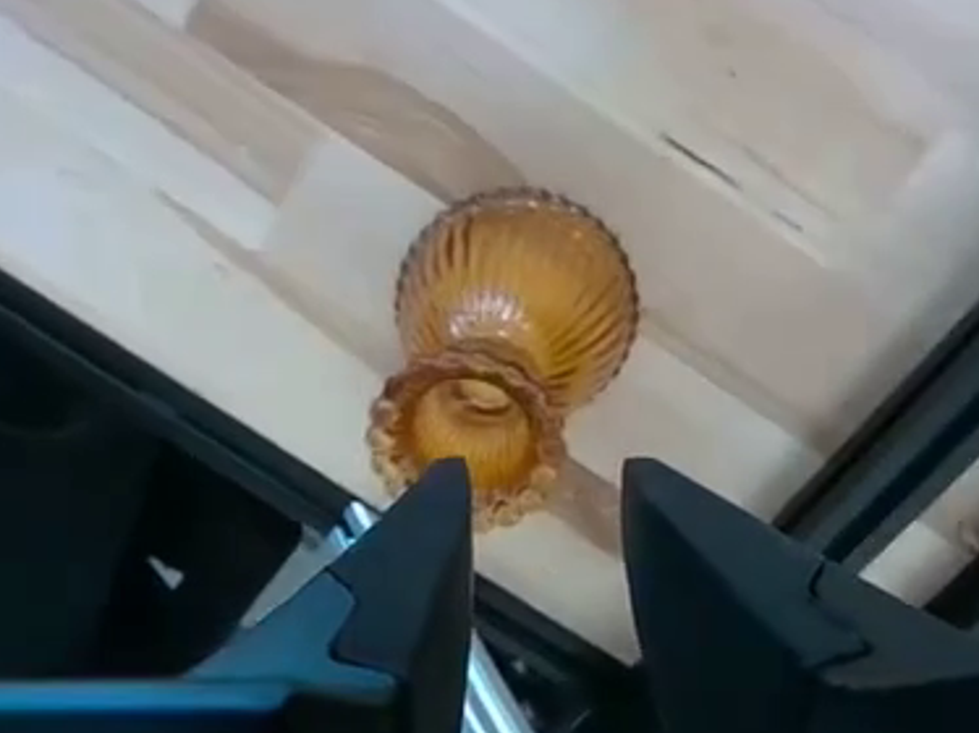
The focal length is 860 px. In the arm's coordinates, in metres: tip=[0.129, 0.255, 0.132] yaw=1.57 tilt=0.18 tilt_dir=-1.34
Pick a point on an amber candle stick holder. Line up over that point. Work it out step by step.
Amber candle stick holder: at (514, 289)
Going straight down, the gripper lands at: (610, 249)
Error right in the picture ~ -0.021 m
Error up in the picture ~ -0.005 m
Picture right, in the arm's axes = (cos(yaw), sin(yaw)) = (cos(1.57), sin(1.57)) = (0.001, 1.000)
Picture up, in the arm's axes = (-sin(yaw), cos(yaw)) = (-1.000, 0.001)
Move = error right * picture right + error up * picture up = -0.021 * (0.001, 1.000) + (-0.005) * (-1.000, 0.001) = (0.005, -0.021) m
New position = tip + move = (0.129, 0.255) + (0.005, -0.021) = (0.134, 0.234) m
Distance to move = sqrt(0.005**2 + (-0.021)**2) = 0.022 m
Already lined up (within 0.02 m)? 0.022 >= 0.02, so no
